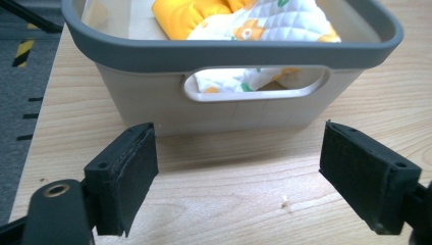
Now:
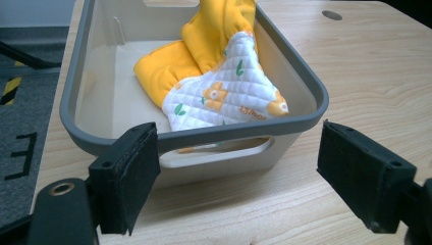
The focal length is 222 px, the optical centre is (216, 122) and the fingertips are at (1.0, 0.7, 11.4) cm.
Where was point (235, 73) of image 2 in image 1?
[277, 4]
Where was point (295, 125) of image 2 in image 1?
[361, 55]
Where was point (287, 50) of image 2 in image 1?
out of view
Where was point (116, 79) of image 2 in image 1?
[131, 19]
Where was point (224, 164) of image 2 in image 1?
[259, 109]
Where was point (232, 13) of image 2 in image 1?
out of view
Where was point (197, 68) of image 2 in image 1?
[226, 7]
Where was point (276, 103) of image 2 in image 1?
[329, 38]
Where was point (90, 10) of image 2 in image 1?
out of view
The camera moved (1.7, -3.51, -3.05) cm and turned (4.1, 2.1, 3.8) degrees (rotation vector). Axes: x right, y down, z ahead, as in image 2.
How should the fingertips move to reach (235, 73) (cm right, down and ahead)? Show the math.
In image 1: (277, 4)
Lens distortion: small
Corrected for the turn = (277, 4) rotated by (-4.1, -2.1, -3.8) degrees = (259, 21)
Parallax in y = 21 − 73 = -52 px
Pixels from centre = 21 − 122 = -101 px
Depth = (focal length × move down − pixels from centre × move ahead) ÷ parallax = (222 × (-3.51) − (-101) × (-3.05)) ÷ (-52) = (-779.22 − 308.05) ÷ (-52) = -1087.27 ÷ (-52) = 20.9 cm
Right of the camera = (x − centre x) × depth ÷ focal length = (235 − 216) × 20.9 ÷ 222 = 1.8 cm
Down from the camera = (y − centre y) × depth ÷ focal length = (73 − 122) × 20.9 ÷ 222 = -4.6 cm
From the fingertips = (right, down, depth) − fingertips = (1.8, -4.6, 20.9) − (1.0, 0.7, 11.4) = (0.8, -5.3, 9.5) cm
Would closing now pinch that exact spot? no
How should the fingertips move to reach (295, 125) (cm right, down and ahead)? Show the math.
In image 1: (361, 55)
Lens distortion: small
Corrected for the turn = (361, 55) rotated by (-4.1, -2.1, -3.8) degrees = (343, 65)
Parallax in y = 65 − 125 = -60 px
Pixels from centre = 65 − 122 = -57 px
Depth = (focal length × move down − pixels from centre × move ahead) ÷ parallax = (222 × (-3.51) − (-57) × (-3.05)) ÷ (-60) = (-779.22 − 173.85) ÷ (-60) = -953.07 ÷ (-60) = 15.9 cm
Right of the camera = (x − centre x) × depth ÷ focal length = (295 − 216) × 15.9 ÷ 222 = 5.7 cm
Down from the camera = (y − centre y) × depth ÷ focal length = (125 − 122) × 15.9 ÷ 222 = 0.2 cm
From the fingertips = (right, down, depth) − fingertips = (5.7, 0.2, 15.9) − (1.0, 0.7, 11.4) = (4.7, -0.5, 4.5) cm
Would closing now pinch that exact spot? no
